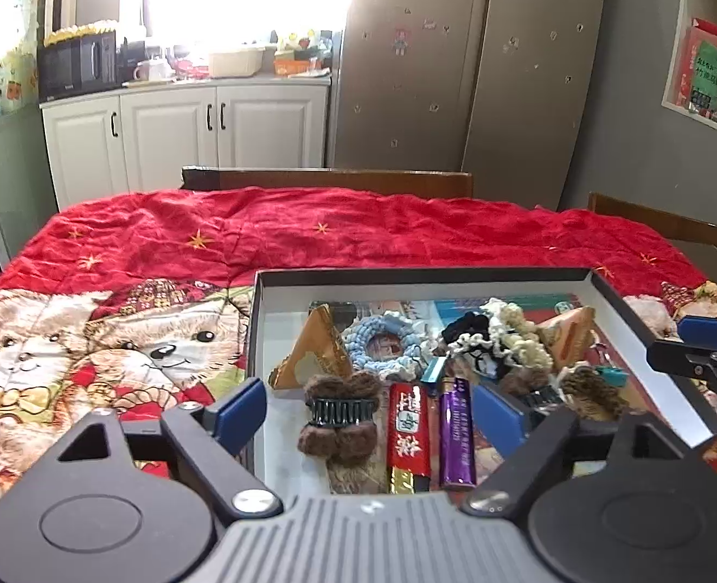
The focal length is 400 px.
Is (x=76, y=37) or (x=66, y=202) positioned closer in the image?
(x=76, y=37)

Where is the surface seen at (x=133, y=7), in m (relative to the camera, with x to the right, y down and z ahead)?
(-1.151, -1.411, 1.411)

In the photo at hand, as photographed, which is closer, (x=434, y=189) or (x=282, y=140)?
(x=434, y=189)

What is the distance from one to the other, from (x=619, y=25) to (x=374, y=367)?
159.4 centimetres

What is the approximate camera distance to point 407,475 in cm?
19.9

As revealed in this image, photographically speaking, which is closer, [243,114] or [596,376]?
[596,376]

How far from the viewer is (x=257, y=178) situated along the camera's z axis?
608 millimetres

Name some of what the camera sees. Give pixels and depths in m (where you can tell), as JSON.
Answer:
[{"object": "red lighter", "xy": [408, 433], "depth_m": 0.222}, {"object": "blue scrunchie", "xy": [386, 341], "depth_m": 0.289}, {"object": "shallow box", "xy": [262, 296]}, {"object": "purple lighter", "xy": [457, 439], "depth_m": 0.220}]

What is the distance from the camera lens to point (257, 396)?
13.2 cm

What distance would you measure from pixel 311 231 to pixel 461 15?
107.8 cm

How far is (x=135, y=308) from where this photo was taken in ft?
1.022

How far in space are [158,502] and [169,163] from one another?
1796 mm

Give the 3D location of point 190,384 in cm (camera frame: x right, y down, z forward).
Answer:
(-11.6, 6.4, 25.7)

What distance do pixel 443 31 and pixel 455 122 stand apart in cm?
32.1

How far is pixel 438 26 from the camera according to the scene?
41.54 inches

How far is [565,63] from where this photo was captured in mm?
1136

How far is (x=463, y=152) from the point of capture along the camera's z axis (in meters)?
1.315

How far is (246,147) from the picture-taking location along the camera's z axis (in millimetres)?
1572
